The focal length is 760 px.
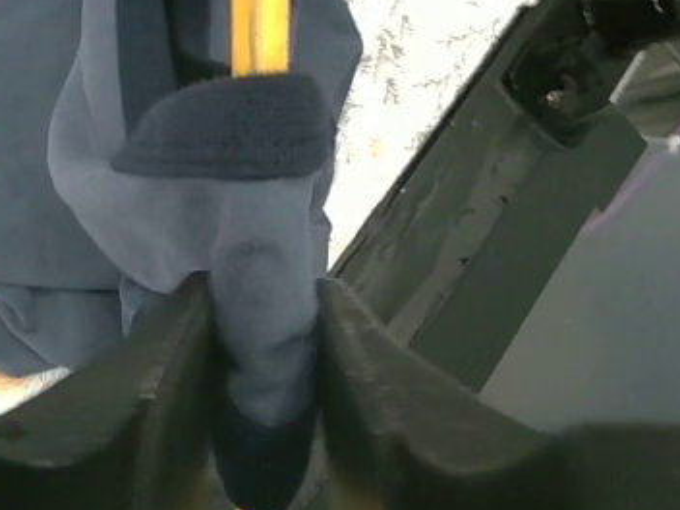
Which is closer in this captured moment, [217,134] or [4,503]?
[4,503]

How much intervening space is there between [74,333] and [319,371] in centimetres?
24.7

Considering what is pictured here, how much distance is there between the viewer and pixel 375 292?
44.9cm

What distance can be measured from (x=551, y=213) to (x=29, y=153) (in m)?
0.33

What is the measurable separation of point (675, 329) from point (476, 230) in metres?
0.17

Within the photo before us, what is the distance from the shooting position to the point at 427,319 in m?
0.46

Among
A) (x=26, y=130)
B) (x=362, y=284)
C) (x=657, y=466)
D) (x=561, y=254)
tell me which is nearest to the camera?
(x=657, y=466)

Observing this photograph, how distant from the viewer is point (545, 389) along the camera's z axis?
1.645ft

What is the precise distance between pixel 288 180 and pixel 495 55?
1.301ft

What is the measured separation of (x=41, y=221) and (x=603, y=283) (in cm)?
36.5

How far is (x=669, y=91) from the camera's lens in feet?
1.77

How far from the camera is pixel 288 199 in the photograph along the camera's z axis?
0.13m

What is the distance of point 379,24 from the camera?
449 mm

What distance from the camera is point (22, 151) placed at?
318mm

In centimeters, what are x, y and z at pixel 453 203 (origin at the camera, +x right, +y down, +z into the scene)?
(6.8, -3.2, 47.2)

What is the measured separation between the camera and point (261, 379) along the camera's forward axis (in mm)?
123

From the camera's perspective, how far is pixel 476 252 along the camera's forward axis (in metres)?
0.48

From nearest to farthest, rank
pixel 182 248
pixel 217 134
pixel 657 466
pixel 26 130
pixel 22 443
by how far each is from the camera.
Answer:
1. pixel 657 466
2. pixel 22 443
3. pixel 217 134
4. pixel 182 248
5. pixel 26 130

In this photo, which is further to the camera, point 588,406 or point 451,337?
point 588,406

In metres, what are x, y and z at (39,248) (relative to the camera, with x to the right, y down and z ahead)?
(-0.134, -0.003, 0.329)

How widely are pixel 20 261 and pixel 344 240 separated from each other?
0.18m

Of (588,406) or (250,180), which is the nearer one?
(250,180)

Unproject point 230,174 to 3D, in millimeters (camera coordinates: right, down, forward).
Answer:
(-18, -13, 122)
